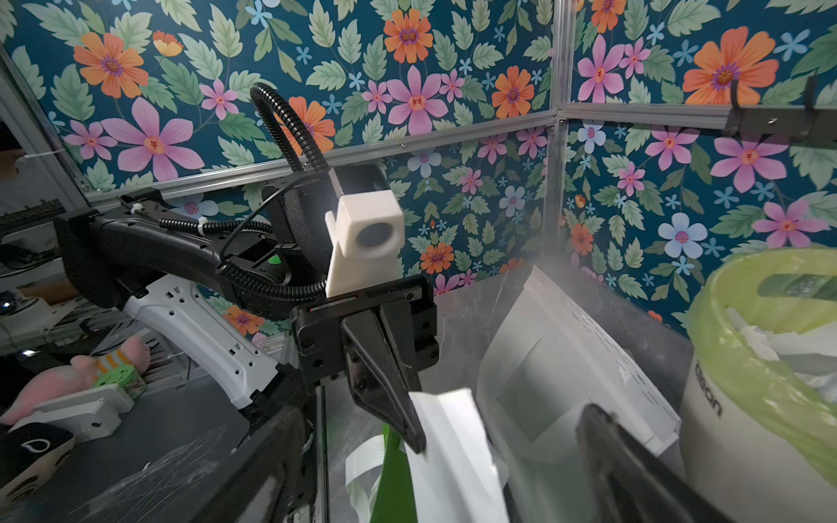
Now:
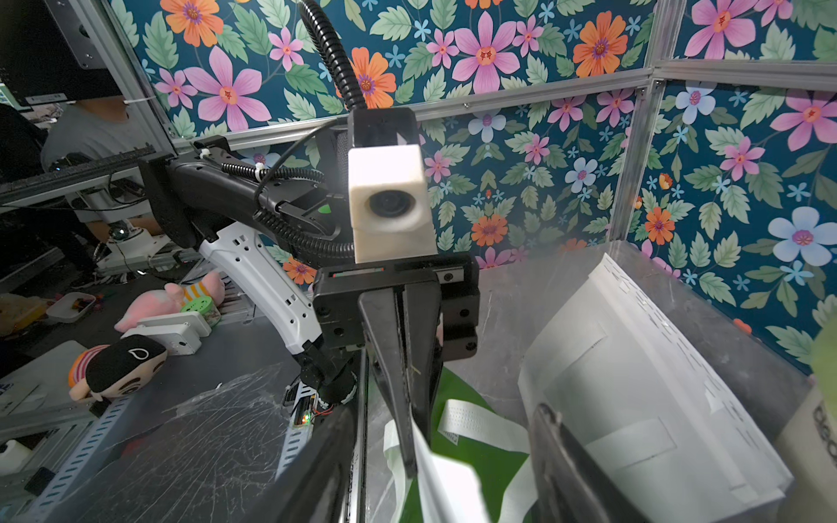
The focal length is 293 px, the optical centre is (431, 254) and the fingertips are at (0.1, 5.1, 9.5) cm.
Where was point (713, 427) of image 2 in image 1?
[628, 396]
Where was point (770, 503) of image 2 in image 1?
[672, 446]
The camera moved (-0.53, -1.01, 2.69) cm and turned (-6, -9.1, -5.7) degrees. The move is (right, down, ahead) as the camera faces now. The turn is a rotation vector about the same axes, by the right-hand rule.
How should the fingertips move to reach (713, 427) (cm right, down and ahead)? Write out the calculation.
Same point in image 1: (628, 396)
Lens distortion: small
Without the rotation = (628, 396) rotated by (6, 9.1, 5.7) degrees = (676, 397)
Parallax in x = 676 - 713 = -37 px
Pixels from centre = 676 - 431 = 245 px
Depth = (focal length · move right - pixels from centre · move ahead) / parallax = (293 · (-0.53) - 245 · 2.69) / (-37) = (-155.29 - 659.05) / (-37) = -814.34 / (-37) = 22.0 cm
Right of the camera ≈ 21.2 cm
Down from the camera ≈ 12.2 cm
Offset = (right, down, depth) - fingertips = (21.2, 12.2, 22.0) - (0.1, 5.1, 9.5) = (21.1, 7.1, 12.5) cm
Between the fingers? no
